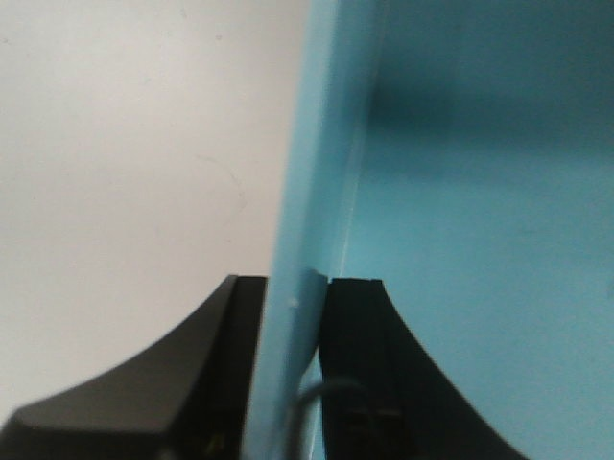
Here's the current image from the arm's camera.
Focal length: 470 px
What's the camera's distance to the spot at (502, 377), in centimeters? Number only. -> 20
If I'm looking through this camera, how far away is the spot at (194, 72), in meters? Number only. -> 0.23
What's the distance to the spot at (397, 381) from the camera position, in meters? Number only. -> 0.08
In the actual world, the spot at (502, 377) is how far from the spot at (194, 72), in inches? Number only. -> 8
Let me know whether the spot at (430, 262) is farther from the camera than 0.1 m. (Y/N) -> Y.
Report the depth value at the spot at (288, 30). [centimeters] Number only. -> 22
